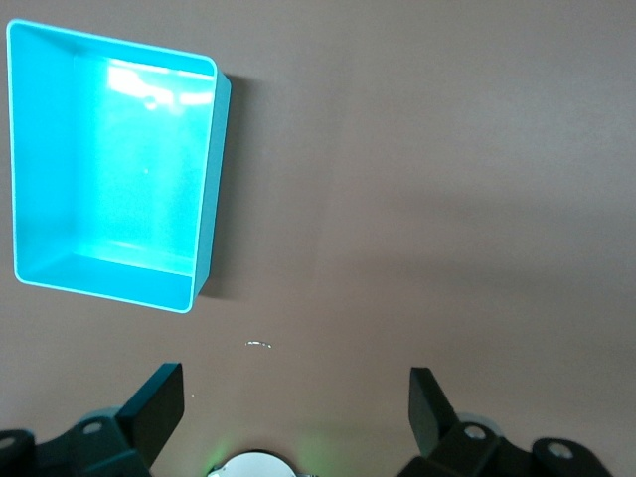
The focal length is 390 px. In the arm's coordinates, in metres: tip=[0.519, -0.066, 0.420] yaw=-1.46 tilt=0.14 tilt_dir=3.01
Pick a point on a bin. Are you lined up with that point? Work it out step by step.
Bin: at (210, 179)
Going straight down, the gripper lands at: (323, 222)
Error right in the image ~ -0.149 m
Error up in the image ~ 0.069 m
Image right, in the arm's axes = (cos(yaw), sin(yaw)) = (cos(-1.46), sin(-1.46)) = (0.111, -0.994)
Image up, in the arm's axes = (-sin(yaw), cos(yaw)) = (0.994, 0.111)
Move = error right * image right + error up * image up = -0.149 * (0.111, -0.994) + 0.069 * (0.994, 0.111) = (0.052, 0.156) m
Goal = tip + move = (0.519, -0.066) + (0.052, 0.156) = (0.571, 0.090) m
Length of the move = sqrt(0.052**2 + 0.156**2) = 0.164 m
Lined up (within 0.02 m)? 0.164 >= 0.02, so no
